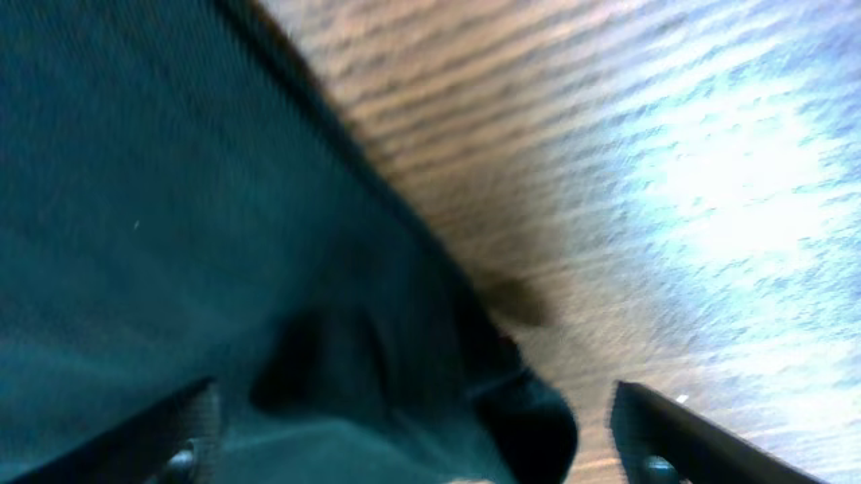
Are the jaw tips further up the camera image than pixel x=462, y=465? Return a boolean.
True.
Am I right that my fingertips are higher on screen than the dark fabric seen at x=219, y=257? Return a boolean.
False.
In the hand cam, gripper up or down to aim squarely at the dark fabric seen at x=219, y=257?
Up.
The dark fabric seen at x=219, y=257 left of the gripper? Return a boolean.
True
